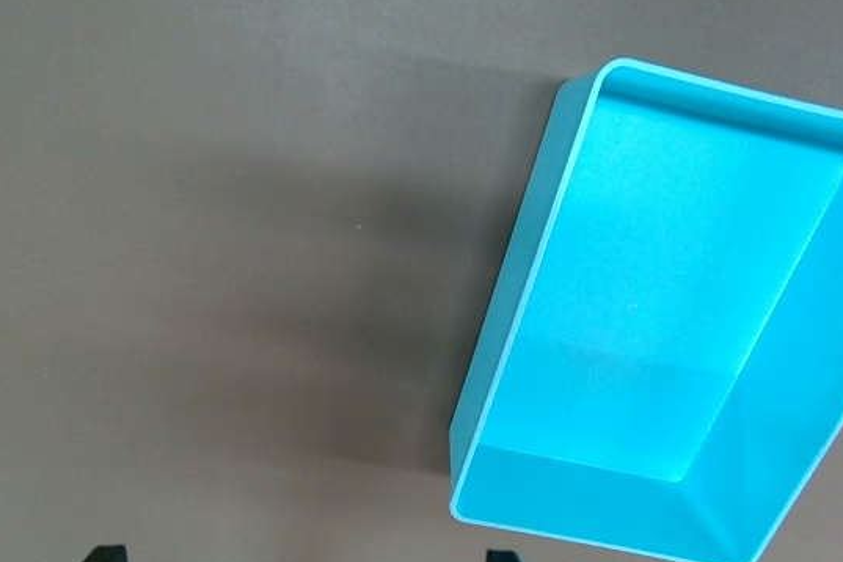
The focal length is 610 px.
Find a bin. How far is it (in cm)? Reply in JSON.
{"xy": [539, 374], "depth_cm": 51.0}
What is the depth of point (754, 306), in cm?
47.9
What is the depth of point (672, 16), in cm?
40.2
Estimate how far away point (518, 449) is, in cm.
53.8
